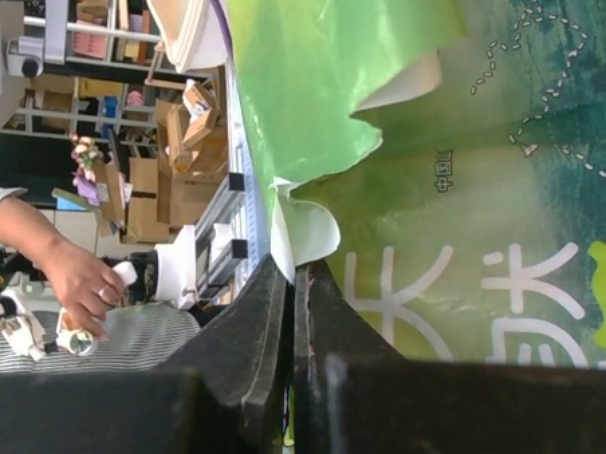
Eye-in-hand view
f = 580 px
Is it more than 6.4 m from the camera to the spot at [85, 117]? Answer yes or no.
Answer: No
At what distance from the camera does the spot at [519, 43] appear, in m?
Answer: 0.151 m
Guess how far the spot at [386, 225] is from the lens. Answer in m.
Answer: 0.143 m
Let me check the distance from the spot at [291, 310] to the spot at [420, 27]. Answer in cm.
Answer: 6.2 cm
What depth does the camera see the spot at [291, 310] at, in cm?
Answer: 10.4 cm
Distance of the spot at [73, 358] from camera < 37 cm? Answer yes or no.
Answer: No
